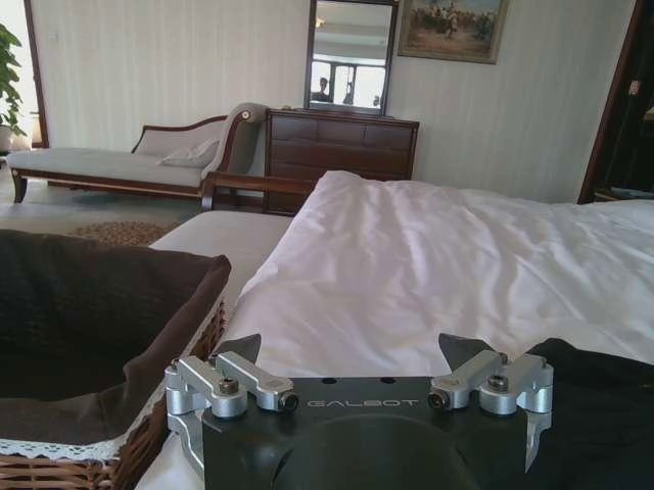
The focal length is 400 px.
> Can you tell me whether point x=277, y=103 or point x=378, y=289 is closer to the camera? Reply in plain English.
Point x=378, y=289, it seems.
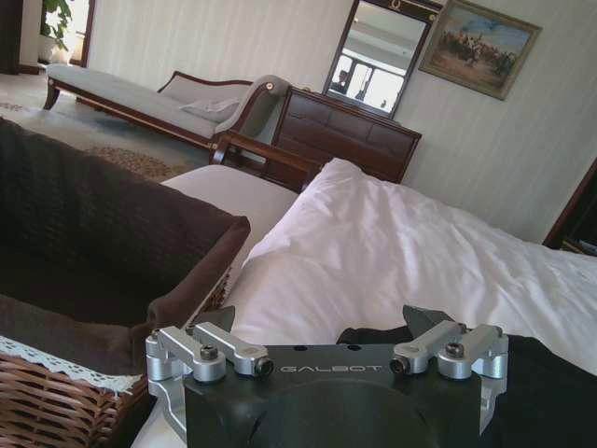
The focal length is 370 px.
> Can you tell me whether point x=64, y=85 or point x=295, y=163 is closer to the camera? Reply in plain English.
Point x=295, y=163, it seems.
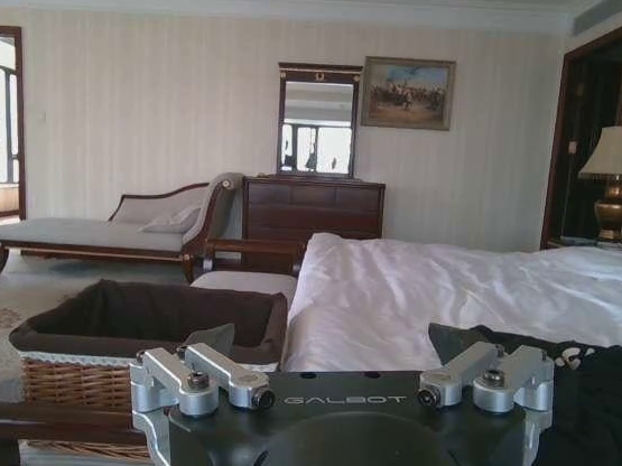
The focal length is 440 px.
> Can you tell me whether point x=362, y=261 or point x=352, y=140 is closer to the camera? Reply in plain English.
Point x=362, y=261, it seems.
